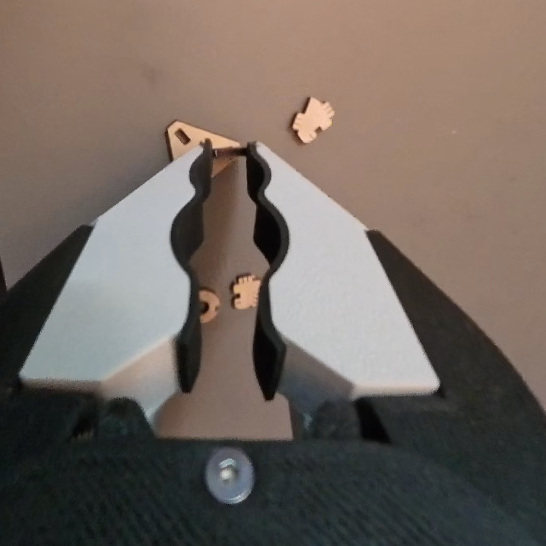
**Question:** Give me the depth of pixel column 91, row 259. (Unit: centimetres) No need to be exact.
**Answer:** 8 centimetres

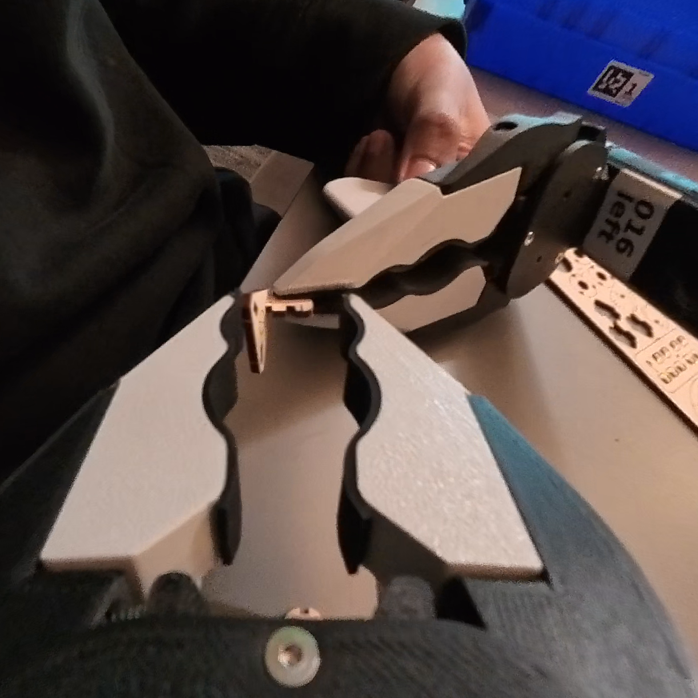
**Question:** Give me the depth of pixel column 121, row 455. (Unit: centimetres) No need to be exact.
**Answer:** 7 centimetres

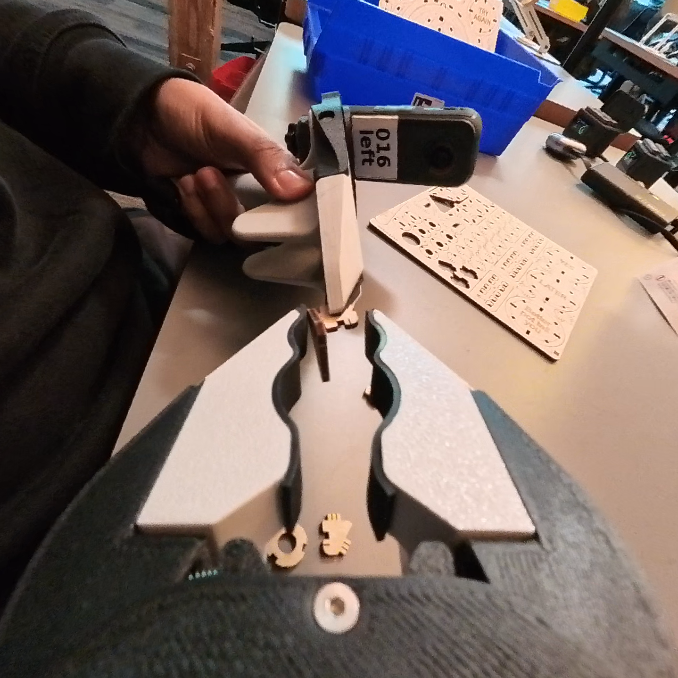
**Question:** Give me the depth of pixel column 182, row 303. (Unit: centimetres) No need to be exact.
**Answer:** 22 centimetres

